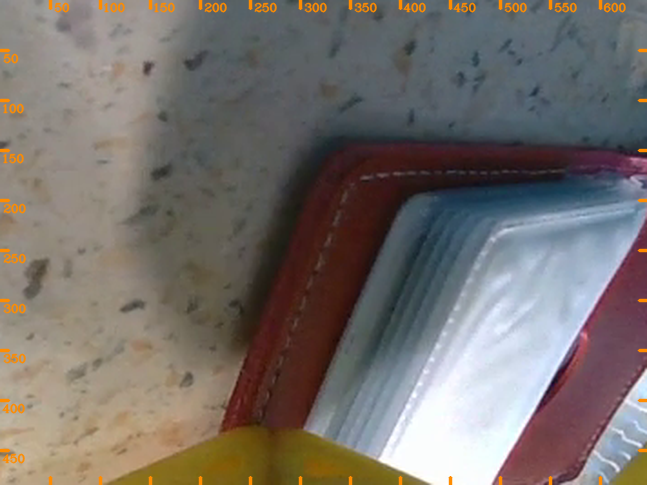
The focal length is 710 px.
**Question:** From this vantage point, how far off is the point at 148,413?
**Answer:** about 8.5 cm

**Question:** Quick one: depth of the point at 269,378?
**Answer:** about 9.0 cm

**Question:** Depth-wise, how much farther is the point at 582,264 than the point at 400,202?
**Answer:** about 3.0 cm

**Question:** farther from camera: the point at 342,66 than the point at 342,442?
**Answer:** nope

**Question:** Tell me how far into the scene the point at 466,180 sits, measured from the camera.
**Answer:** about 9.8 cm

